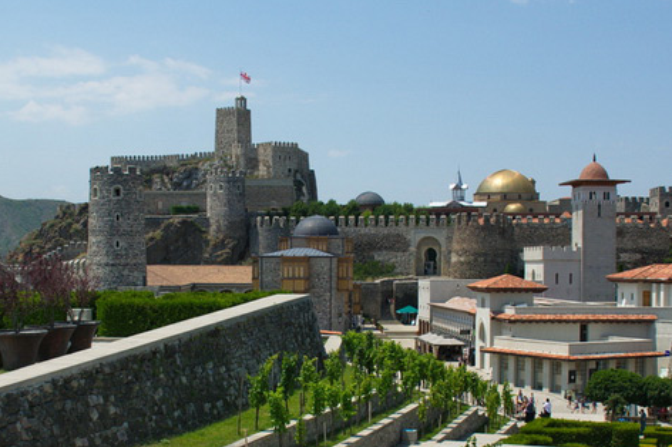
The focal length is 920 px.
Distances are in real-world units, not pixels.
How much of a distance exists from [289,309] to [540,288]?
17.1 metres

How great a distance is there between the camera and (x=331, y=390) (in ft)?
46.6

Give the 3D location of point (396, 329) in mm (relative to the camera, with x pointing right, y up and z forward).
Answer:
(3052, -5371, 46082)

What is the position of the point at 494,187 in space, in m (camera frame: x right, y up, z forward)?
(11.16, 2.51, 64.91)

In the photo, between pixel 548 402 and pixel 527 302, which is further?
pixel 527 302

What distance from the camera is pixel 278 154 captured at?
7205 cm

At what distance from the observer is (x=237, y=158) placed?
7216 cm

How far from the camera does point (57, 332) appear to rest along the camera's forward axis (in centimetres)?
1410

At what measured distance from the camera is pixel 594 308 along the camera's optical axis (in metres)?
31.6

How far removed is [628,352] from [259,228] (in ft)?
89.0

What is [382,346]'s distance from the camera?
20677mm

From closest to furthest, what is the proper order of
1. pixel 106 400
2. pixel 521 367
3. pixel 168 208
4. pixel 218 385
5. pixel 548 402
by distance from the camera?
1. pixel 106 400
2. pixel 218 385
3. pixel 548 402
4. pixel 521 367
5. pixel 168 208

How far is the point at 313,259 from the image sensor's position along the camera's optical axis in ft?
106

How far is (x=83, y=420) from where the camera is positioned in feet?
35.1

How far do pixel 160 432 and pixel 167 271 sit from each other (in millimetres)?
33295

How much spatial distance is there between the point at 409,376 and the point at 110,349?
861cm

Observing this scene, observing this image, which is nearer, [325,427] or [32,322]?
[325,427]

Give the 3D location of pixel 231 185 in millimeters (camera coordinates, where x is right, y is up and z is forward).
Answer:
(-6350, 2260, 55646)

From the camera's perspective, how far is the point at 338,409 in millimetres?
15185

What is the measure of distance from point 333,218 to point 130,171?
93.5 ft

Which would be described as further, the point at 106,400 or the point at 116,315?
the point at 116,315

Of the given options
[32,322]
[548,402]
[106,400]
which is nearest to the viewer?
[106,400]

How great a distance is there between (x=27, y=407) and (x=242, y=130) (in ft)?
211
